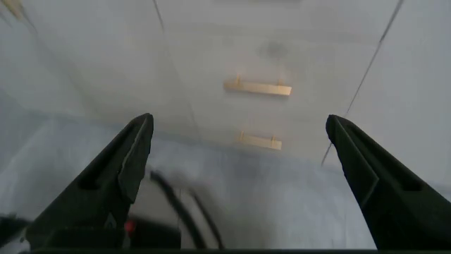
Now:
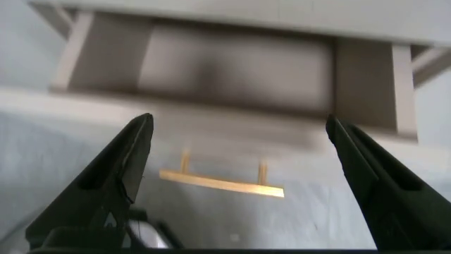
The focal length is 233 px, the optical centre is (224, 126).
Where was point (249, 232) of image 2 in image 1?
[268, 236]
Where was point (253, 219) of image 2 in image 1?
[273, 225]
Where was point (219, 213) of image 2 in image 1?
[243, 216]
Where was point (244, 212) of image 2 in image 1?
[265, 218]
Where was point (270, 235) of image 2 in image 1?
[288, 241]
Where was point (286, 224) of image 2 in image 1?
[303, 233]
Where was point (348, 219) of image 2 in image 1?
[365, 236]
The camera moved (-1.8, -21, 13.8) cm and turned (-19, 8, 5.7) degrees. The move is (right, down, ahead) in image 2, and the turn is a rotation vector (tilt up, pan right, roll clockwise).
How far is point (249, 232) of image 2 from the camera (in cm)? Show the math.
In image 1: (268, 236)
Lens distortion: small
With the camera's turn undone = (268, 236) rotated by (19, -8, -5.7) degrees = (238, 148)
Parallax in y = 148 - 232 = -84 px
Pixels from centre = 148 - 126 = 22 px
Depth = (focal length * move down - pixels from centre * move ahead) / parallax = (233 * (-21) - 22 * 13.8) / (-84) = (-4893 - 303.6) / (-84) = -5196.6 / (-84) = 61.9 cm
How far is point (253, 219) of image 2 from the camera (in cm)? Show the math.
In image 1: (273, 225)
Lens distortion: small
With the camera's turn undone = (273, 225) rotated by (19, -8, -5.7) degrees = (242, 138)
Parallax in y = 138 - 219 = -81 px
Pixels from centre = 138 - 126 = 12 px
Depth = (focal length * move down - pixels from centre * move ahead) / parallax = (233 * (-21) - 12 * 13.8) / (-81) = (-4893 - 165.6) / (-81) = -5058.6 / (-81) = 62.5 cm
